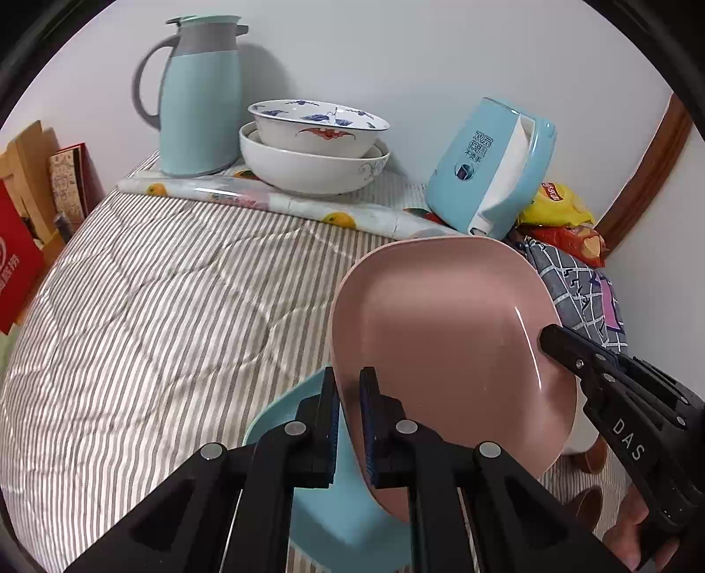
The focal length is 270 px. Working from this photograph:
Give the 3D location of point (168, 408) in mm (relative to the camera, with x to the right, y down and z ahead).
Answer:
(-137, 78, 162)

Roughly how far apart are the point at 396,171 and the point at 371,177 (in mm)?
176

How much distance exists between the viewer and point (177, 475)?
5.1 centimetres

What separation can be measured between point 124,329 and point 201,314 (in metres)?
0.080

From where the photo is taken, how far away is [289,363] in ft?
0.680

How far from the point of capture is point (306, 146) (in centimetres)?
24.2

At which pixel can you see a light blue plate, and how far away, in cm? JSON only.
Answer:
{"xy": [325, 506], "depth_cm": 14.7}

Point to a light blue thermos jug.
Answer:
[197, 91]

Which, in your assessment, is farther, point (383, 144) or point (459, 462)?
point (383, 144)

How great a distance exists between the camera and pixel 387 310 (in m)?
0.152

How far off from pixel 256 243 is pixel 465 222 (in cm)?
26.4

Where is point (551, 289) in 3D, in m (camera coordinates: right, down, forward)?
(0.258, -0.021, 0.273)

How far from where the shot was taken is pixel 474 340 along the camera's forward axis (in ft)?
0.506

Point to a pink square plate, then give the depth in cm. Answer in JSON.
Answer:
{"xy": [445, 334], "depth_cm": 15.3}

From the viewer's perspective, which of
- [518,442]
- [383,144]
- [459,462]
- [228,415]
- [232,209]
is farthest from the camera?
[383,144]

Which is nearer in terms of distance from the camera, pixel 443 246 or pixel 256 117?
pixel 443 246

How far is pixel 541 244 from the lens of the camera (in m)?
0.302

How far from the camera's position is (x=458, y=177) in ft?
1.000

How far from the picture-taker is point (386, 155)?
283 millimetres

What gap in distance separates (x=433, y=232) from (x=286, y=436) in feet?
0.943
